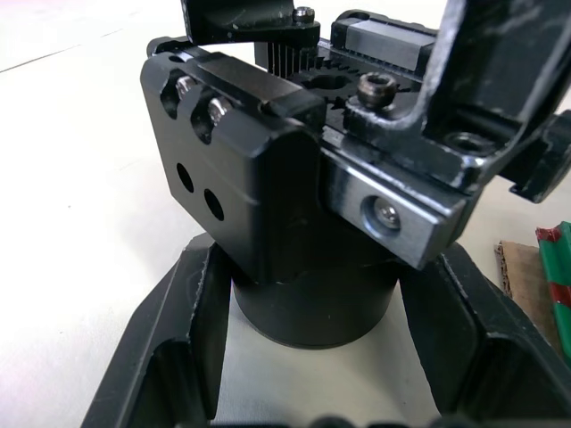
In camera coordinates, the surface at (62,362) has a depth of 3 inches.
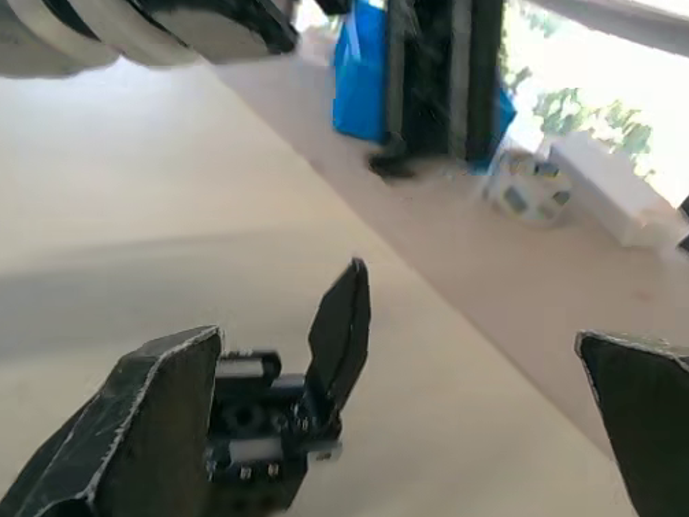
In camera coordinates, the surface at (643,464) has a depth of 3 inches.
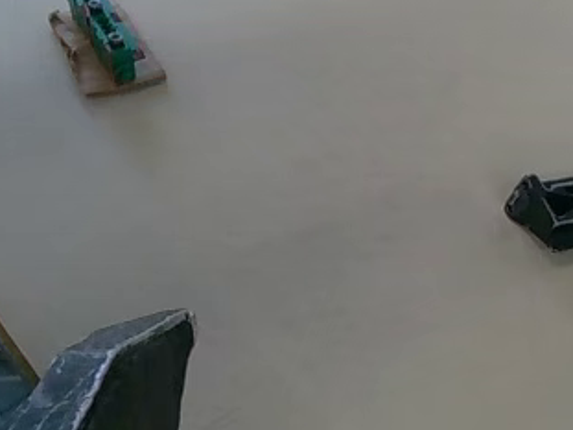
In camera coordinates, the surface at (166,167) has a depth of 10 inches.
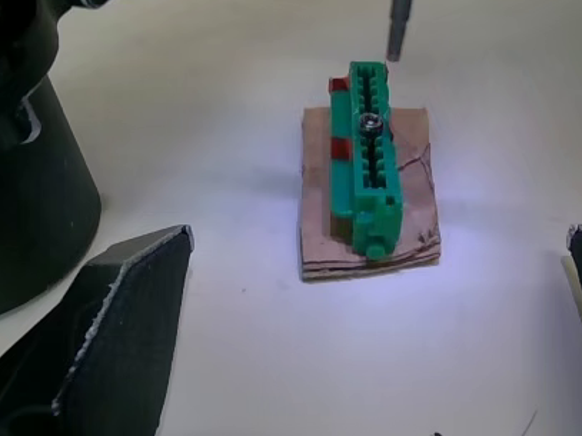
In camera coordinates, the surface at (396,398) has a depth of 4 inches.
